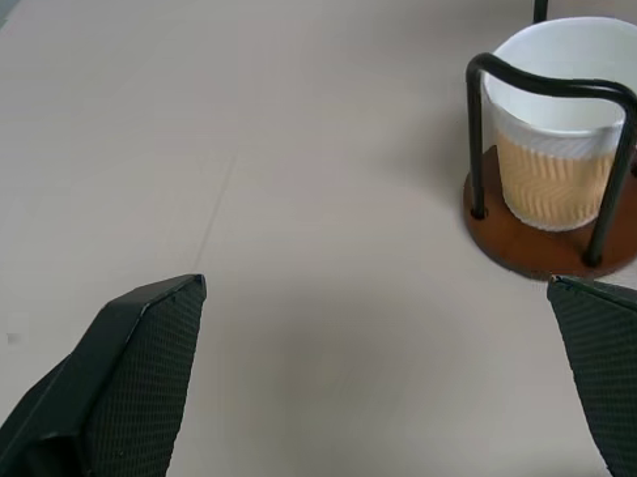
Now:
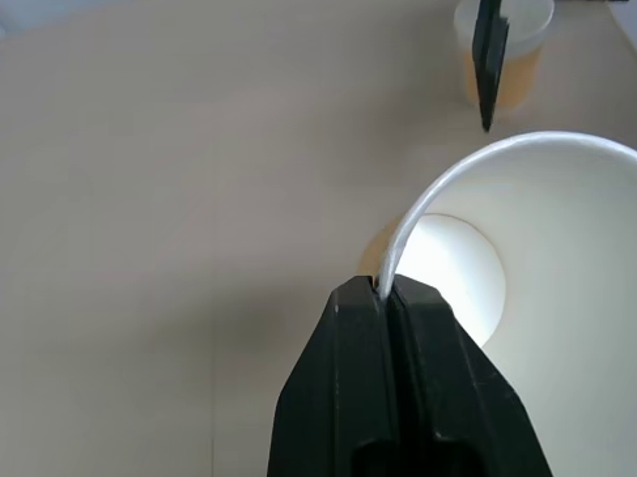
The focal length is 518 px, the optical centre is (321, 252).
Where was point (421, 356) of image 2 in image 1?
on the gripper
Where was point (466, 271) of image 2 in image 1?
out of view
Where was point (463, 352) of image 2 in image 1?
on the gripper
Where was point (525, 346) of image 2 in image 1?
out of view
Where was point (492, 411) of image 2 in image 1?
on the gripper
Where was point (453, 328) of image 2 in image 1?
on the gripper
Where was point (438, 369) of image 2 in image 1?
on the gripper
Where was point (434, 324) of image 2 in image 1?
on the gripper
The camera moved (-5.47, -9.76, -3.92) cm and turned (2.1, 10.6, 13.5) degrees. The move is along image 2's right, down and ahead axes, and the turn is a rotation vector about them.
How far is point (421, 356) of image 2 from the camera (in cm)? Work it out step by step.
Same point in image 1: it moves with the camera, so can't triangulate
Depth ~ 6.7 cm
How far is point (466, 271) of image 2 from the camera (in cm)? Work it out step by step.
Same point in image 1: out of view, so can't triangulate
Depth ~ 15.8 cm
